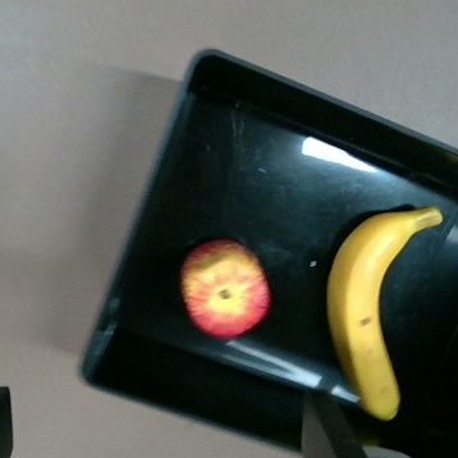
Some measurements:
Operator: from the fingertips, is the banana at (370, 248) under 10 centimetres away
(yes/no)
Robot: no
Operator: What side-to-side motion aligns the claw with the oblong red-yellow fruit at (225, 289)?
Robot: Just about 3.8 centimetres to the right.
Operator: distance from camera to the oblong red-yellow fruit at (225, 289)?
Robot: It's about 37.1 centimetres away.
